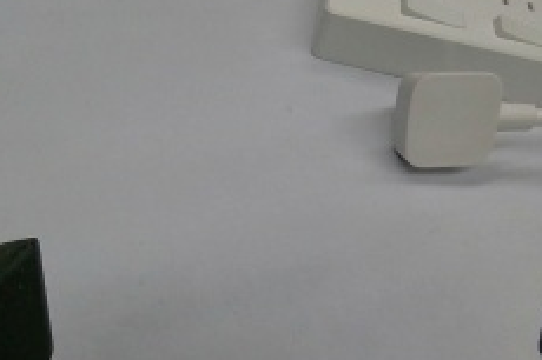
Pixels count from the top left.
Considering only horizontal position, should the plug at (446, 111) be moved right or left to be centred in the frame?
left

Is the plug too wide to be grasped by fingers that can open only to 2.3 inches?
nope

